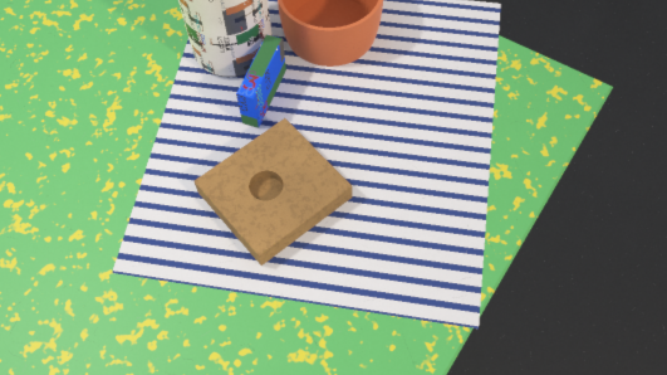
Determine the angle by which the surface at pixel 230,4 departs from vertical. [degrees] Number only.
0
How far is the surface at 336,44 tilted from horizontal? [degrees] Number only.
87
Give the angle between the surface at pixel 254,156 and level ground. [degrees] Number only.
0
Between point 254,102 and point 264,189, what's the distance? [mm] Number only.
64
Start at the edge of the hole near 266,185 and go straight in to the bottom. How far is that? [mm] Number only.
10
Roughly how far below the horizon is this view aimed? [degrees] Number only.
61
